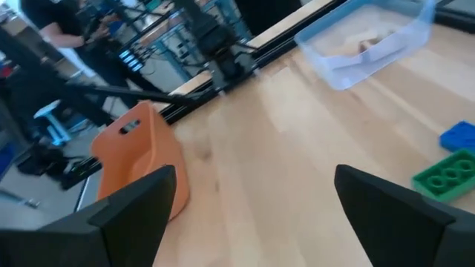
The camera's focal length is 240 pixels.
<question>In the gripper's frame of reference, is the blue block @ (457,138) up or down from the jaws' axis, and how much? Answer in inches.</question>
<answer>down by 1.8 inches</answer>
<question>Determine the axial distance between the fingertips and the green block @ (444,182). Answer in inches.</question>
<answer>4.7 inches</answer>
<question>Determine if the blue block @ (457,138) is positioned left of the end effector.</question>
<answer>no</answer>
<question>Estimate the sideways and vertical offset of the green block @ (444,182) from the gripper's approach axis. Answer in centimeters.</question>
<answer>right by 20.7 centimeters, down by 8.2 centimeters</answer>
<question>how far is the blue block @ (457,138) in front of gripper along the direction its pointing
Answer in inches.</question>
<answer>5.9 inches</answer>
